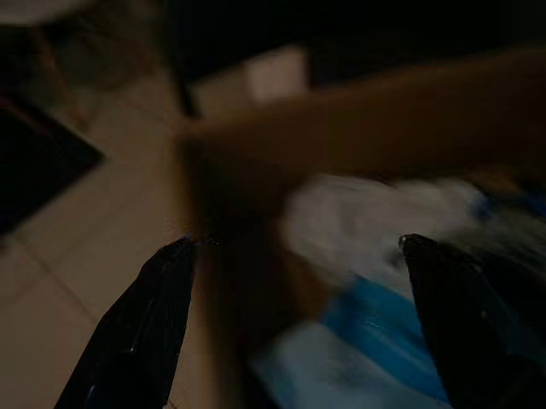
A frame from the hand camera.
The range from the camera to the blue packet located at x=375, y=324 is 12 in.
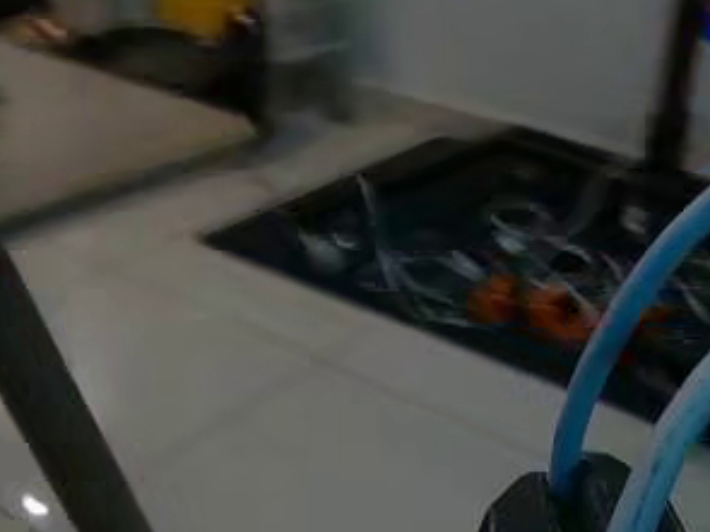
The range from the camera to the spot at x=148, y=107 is 26 in.
